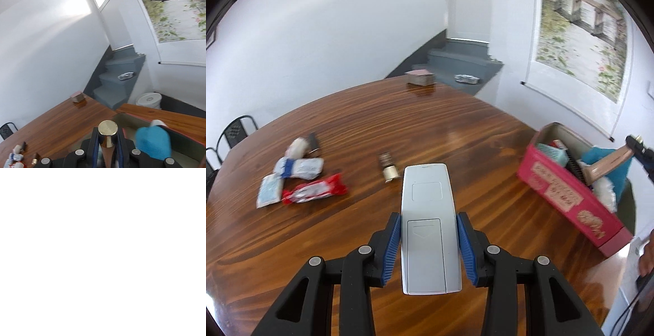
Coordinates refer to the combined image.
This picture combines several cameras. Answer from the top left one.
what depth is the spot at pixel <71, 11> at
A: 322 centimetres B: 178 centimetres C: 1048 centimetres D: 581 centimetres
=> B
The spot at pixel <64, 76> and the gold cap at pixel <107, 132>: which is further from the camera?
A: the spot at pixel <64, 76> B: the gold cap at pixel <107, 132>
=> A
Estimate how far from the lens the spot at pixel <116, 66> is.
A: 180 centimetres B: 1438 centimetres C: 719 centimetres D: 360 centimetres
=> A
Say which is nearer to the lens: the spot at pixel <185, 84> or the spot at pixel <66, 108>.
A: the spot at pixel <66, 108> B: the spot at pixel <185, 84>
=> A
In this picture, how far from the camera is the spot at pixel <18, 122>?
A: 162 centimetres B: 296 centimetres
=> A
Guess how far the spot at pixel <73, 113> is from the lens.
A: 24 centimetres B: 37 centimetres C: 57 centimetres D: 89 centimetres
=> C
